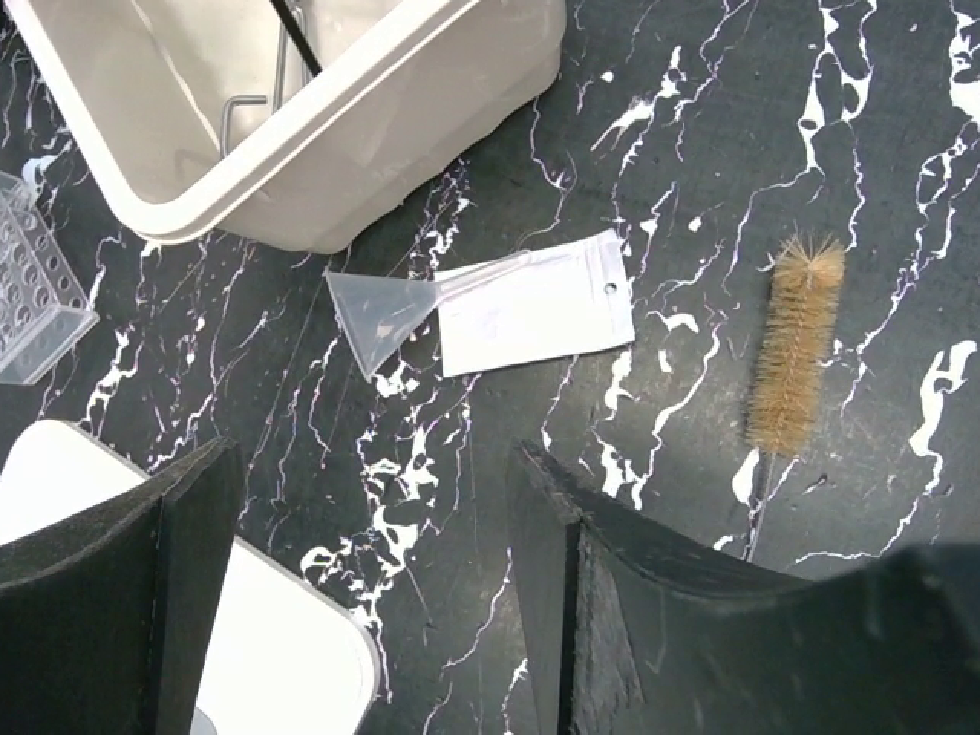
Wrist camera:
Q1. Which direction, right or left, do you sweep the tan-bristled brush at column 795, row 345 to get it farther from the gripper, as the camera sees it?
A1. right

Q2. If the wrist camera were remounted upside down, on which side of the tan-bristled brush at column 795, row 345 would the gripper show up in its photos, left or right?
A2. right

